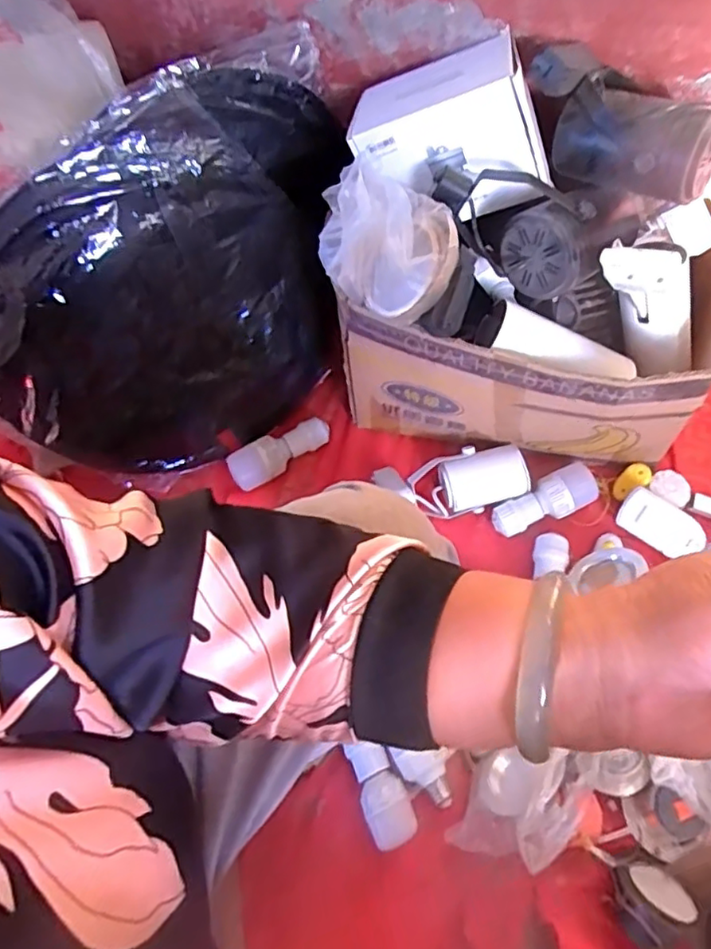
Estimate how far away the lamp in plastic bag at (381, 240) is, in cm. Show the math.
Opposite edges: (325, 193), (454, 272)
Physical size ≈ 15.7 cm
Size in pixels = √((454 − 325)² + (272 − 193)²) = 151 px
Focal length ≈ 610 px
Depth = focal length × physical size / size in pixels = 610 × 15.7 / 151 = 63.4 cm
